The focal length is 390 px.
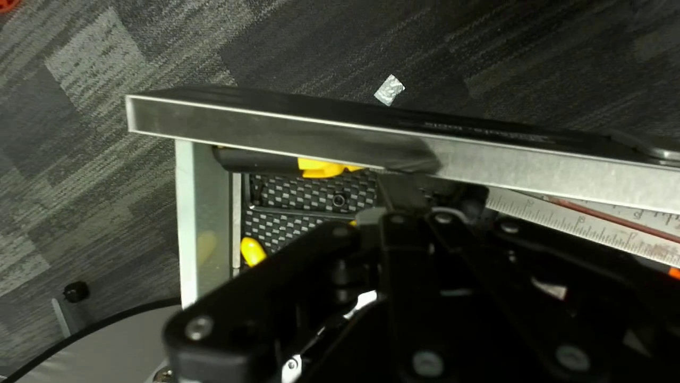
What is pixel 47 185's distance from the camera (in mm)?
1294

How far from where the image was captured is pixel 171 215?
1.218 m

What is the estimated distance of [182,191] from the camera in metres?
0.205

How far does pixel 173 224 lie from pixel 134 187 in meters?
0.167

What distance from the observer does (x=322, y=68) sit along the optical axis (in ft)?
3.094

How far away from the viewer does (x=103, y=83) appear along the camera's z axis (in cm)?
111.0

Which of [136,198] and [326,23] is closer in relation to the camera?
[326,23]

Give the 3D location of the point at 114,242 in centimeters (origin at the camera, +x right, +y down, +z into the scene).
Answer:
(-77.4, 18.6, 131.1)

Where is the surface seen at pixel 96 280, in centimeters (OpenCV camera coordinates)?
(-88.8, 33.5, 139.4)

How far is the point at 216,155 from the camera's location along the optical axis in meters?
0.208

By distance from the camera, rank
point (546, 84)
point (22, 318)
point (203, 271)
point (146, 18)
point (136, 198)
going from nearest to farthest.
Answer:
point (203, 271) → point (546, 84) → point (146, 18) → point (136, 198) → point (22, 318)

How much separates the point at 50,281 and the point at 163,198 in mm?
673

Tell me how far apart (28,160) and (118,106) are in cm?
43.5

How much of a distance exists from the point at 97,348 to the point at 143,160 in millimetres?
525

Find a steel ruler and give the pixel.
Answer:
(585, 224)

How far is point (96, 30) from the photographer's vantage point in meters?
1.059

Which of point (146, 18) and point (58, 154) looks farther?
point (58, 154)

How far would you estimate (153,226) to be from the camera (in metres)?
1.250
